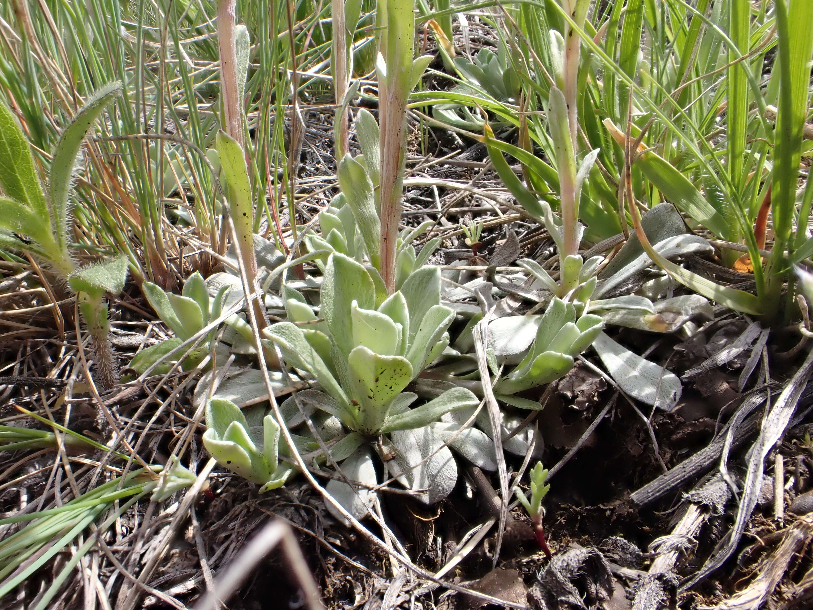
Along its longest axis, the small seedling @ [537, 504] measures 0.014 metres.
